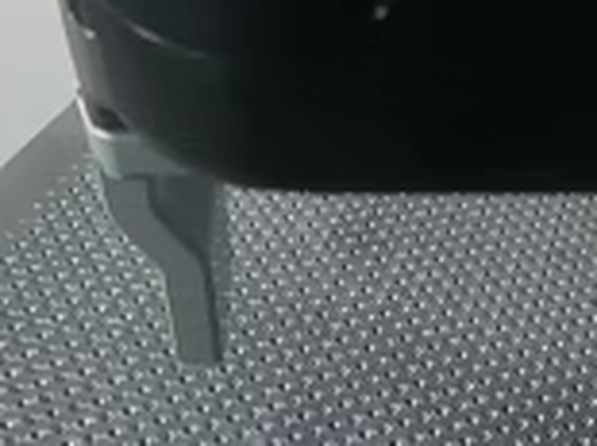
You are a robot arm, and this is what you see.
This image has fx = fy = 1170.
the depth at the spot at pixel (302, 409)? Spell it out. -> Seven hundred twenty-eight millimetres.
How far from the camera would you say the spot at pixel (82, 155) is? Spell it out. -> Nine hundred forty millimetres.
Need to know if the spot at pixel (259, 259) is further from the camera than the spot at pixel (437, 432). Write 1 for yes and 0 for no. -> 1
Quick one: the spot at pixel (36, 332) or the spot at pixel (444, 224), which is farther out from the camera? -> The spot at pixel (444, 224).
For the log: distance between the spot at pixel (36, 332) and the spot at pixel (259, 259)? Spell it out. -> One hundred seventy-three millimetres.
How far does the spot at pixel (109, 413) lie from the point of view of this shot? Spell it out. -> Seven hundred nine millimetres.
